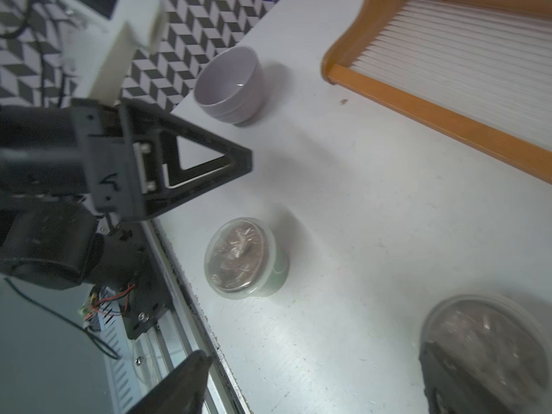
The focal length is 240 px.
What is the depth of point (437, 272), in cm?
22.5
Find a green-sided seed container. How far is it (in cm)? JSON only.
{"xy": [241, 256], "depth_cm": 23.9}
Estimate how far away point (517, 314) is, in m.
0.151
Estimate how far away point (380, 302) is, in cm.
23.2
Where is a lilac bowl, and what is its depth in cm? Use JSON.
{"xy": [230, 84], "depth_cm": 41.4}
